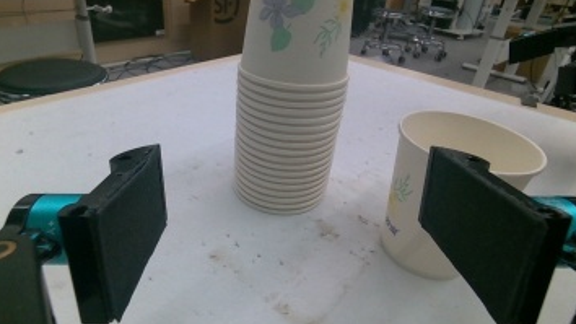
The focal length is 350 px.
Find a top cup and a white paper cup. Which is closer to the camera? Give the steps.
Top cup: at (296, 43), depth ≈ 19.2 cm
White paper cup: at (453, 131), depth ≈ 21.7 cm
Comparison: 19.2 < 21.7
Answer: top cup
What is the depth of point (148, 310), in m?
0.178
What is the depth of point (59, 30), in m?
1.703
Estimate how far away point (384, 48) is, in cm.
330.1
